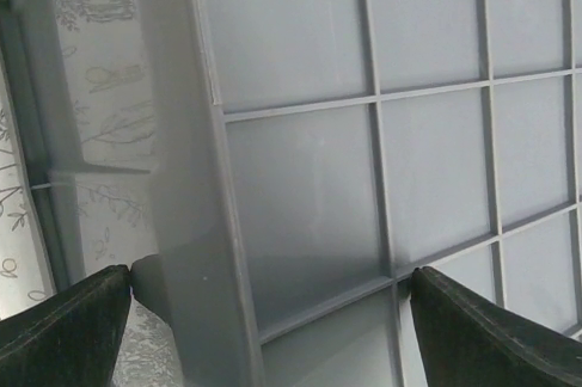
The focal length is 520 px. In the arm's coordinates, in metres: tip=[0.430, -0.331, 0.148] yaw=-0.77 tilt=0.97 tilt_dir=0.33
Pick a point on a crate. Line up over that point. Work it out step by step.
Crate: pixel (439, 121)
Spot straight below the gripper: (271, 275)
Error right in the picture: about 0.037 m
Error up in the picture: about 0.045 m
Picture right, in the arm's axes = (cos(yaw), sin(yaw)) = (cos(-0.77), sin(-0.77)) = (0.718, -0.696)
Picture up, in the arm's axes = (-sin(yaw), cos(yaw)) = (0.696, 0.718)
Move = error right * picture right + error up * picture up = 0.037 * (0.718, -0.696) + 0.045 * (0.696, 0.718) = (0.058, 0.007) m
New position = tip + move = (0.430, -0.331) + (0.058, 0.007) = (0.488, -0.324) m
Distance to move = sqrt(0.058^2 + 0.007^2) = 0.058 m
Lined up before moving (within 0.02 m)? 0.058 >= 0.02, so no
